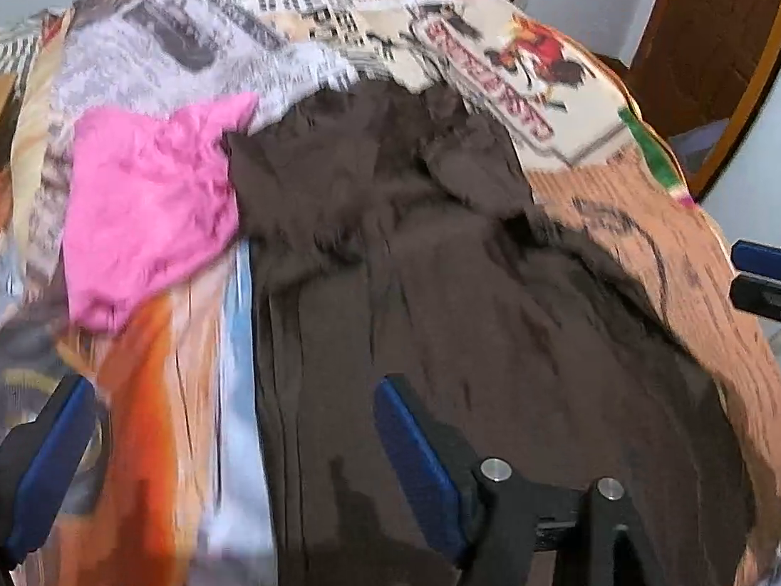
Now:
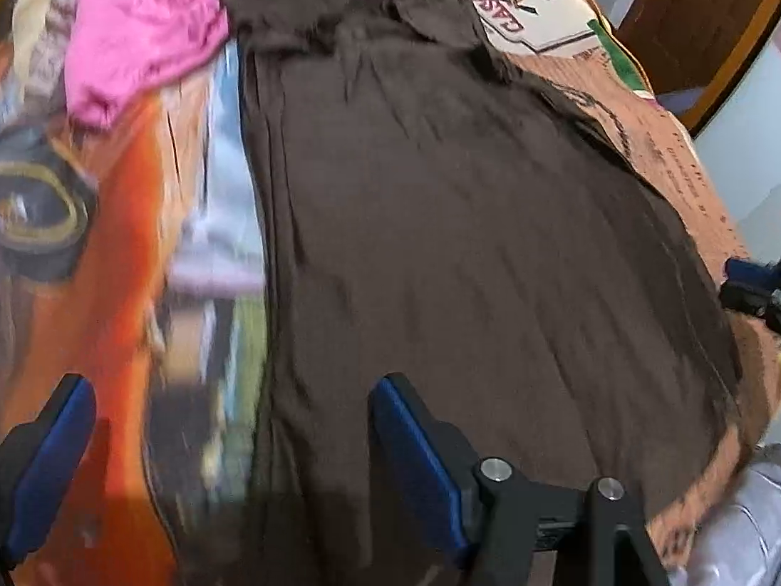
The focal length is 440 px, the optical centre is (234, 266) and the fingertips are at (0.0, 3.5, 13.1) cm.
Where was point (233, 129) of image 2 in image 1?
[245, 410]
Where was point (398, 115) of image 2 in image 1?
[428, 370]
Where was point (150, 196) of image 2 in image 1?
[163, 465]
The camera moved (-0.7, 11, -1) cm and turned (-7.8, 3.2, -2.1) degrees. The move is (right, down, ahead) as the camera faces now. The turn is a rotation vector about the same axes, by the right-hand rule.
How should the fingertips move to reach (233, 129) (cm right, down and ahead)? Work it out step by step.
In image 1: (245, 410)
Lens distortion: small
With the camera's turn undone = (245, 410) rotated by (7.8, -3.2, 2.1) degrees = (216, 346)
Disparity in y = 346 - 129 = 217 px
Pixels from centre = 346 - 266 = 80 px
Depth = (focal length * move down - pixels from centre * move ahead) / disparity = (440 * 11 - 80 * (-1)) / 217 = (4840 - (-80)) / 217 = 4920 / 217 = 22.7 cm
Right of the camera: about -0.1 cm
Down from the camera: about -7.3 cm
From the fingertips = (right, down, depth) - fingertips = (-0.1, -7.3, 22.7) - (0.0, 3.5, 13.1) = (-0.1, -10.8, 9.6) cm
Is that point where the fingertips would close? no
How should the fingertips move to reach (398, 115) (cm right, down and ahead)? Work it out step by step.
In image 1: (428, 370)
Lens distortion: too large to triangulate
Depth: about 21.9 cm
Right of the camera: about 9.0 cm
Down from the camera: about -8.3 cm
From the fingertips = (right, down, depth) - fingertips = (9.0, -8.3, 21.9) - (0.0, 3.5, 13.1) = (9.0, -11.8, 8.8) cm
Is that point where the fingertips would close? no
